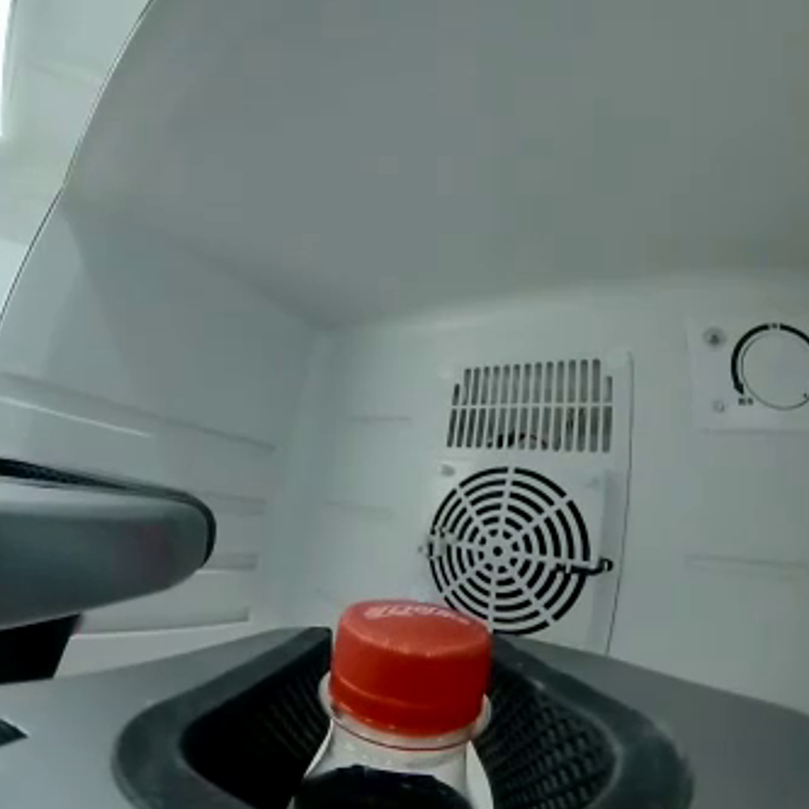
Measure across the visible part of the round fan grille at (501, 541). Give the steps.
Actual size ≈ 9.0 cm
Edge pixels: (448, 491), (570, 606)
Size in pixels = √((570 - 448)² + (606 - 491)²) = 168 px
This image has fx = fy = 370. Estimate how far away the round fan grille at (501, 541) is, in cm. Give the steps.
Distance from the camera = focal length × actual size / size in pixels = 370 × 9.0 / 168 = 19.8 cm
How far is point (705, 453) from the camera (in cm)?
14.6
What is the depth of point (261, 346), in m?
0.250
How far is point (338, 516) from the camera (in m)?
0.253
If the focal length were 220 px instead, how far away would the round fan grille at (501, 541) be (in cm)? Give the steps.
Distance from the camera = focal length × actual size / size in pixels = 220 × 9.0 / 168 = 11.8 cm
